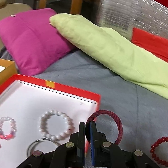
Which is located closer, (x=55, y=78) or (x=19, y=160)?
(x=19, y=160)

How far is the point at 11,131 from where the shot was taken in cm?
15.5

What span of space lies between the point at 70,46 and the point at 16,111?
338 mm

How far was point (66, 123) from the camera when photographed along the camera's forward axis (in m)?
0.187

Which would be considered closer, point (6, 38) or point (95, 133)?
point (95, 133)

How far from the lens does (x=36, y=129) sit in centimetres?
17.0

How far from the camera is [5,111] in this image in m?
0.192

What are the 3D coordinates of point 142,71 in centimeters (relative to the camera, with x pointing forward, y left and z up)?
(34.7, -21.7, 5.4)

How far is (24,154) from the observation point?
0.126 metres

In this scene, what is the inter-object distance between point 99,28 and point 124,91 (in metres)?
0.304

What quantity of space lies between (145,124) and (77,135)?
0.720 ft

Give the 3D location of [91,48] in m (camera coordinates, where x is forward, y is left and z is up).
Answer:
(0.358, -0.025, 0.128)

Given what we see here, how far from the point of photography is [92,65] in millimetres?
406

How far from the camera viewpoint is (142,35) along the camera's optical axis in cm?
70.7

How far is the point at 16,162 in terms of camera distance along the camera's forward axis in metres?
0.110

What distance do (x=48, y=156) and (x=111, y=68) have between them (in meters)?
0.354

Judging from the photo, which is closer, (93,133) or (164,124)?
(93,133)
